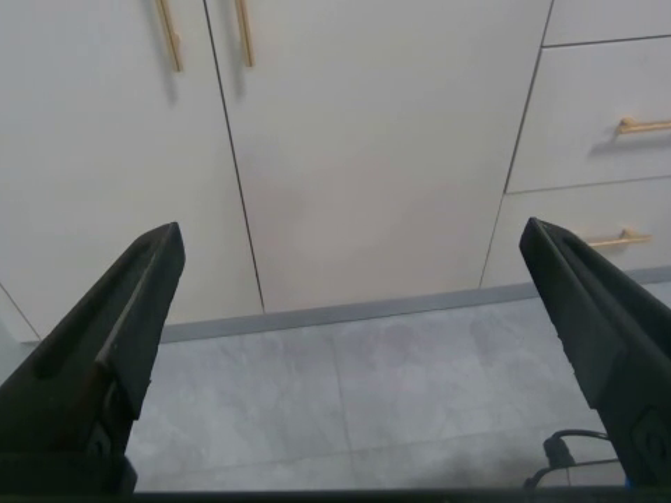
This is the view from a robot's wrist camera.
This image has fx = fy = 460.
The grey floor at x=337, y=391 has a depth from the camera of 88.3cm.
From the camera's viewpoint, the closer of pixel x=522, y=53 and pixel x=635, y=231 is pixel x=522, y=53.
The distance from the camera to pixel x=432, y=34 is 54.7cm.
